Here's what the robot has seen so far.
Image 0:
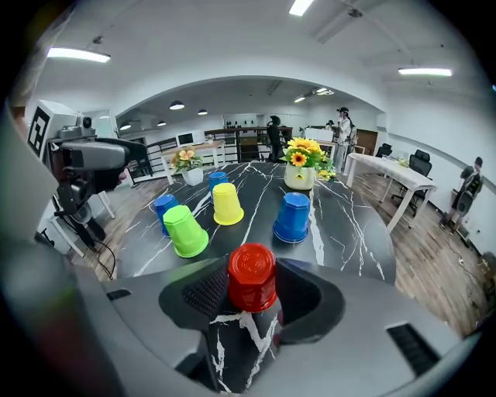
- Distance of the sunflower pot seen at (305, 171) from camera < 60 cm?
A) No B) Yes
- B
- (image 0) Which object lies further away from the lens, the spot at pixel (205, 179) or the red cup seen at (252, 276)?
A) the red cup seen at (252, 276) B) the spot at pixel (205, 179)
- B
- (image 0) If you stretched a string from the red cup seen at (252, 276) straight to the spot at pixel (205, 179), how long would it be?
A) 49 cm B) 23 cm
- A
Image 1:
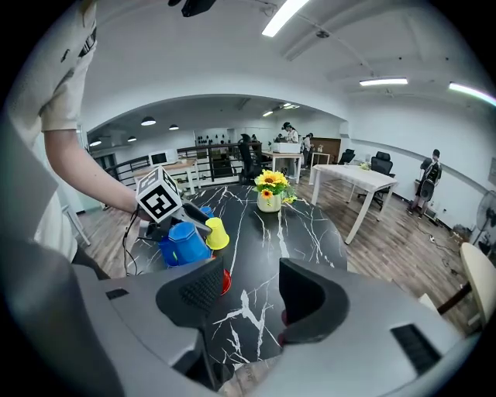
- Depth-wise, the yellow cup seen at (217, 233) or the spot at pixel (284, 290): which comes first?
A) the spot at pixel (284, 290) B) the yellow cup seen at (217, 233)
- A
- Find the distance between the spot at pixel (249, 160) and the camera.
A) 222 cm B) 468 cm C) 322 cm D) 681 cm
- A
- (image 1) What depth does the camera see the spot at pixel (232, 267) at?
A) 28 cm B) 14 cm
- A
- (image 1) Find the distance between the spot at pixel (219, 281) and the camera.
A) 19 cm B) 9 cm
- B
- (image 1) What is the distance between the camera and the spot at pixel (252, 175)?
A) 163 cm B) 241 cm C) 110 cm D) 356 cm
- B
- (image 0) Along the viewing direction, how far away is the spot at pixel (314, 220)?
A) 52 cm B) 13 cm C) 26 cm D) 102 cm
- C
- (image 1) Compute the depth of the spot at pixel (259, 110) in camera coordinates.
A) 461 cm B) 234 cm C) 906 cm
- A
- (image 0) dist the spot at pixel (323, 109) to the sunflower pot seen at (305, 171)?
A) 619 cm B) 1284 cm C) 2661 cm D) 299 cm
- A
